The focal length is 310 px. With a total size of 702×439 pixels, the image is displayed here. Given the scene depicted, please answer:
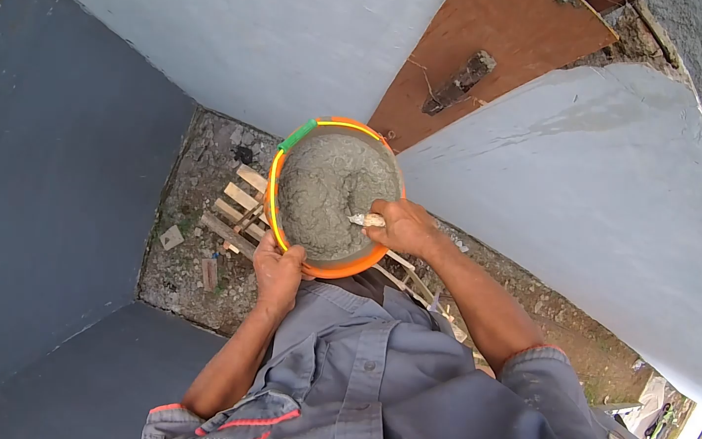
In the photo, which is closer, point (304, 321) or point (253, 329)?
point (253, 329)

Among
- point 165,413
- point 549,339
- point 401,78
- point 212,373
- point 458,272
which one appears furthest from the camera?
point 549,339

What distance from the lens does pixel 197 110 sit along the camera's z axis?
7.442 ft

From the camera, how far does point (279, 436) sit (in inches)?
6.70

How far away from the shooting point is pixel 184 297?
2361 mm

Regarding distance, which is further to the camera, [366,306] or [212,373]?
[366,306]

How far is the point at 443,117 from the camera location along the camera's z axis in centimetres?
77.0

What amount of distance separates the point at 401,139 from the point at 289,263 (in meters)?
0.860

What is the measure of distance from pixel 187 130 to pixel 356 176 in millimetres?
2237

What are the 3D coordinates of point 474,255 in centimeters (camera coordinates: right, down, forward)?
(123.8, 34.4, 285.6)

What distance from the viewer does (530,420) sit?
0.183 meters

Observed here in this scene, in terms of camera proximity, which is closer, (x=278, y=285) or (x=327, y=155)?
(x=278, y=285)

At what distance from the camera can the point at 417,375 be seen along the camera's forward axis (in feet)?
0.925

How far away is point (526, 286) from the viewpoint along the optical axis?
9.490 feet

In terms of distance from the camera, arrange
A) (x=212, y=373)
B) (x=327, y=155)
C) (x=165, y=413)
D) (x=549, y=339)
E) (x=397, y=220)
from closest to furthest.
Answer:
(x=165, y=413), (x=212, y=373), (x=397, y=220), (x=327, y=155), (x=549, y=339)

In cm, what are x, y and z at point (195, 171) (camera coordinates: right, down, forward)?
(-131.5, -43.2, 234.5)

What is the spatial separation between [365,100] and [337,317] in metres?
0.737

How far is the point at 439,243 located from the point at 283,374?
30.4 cm

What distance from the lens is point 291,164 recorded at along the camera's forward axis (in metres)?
0.554

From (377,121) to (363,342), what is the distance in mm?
894

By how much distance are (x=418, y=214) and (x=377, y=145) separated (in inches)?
6.64

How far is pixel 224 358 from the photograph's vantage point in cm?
35.7

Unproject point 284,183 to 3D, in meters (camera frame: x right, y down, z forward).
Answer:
(-0.120, -0.066, 0.539)
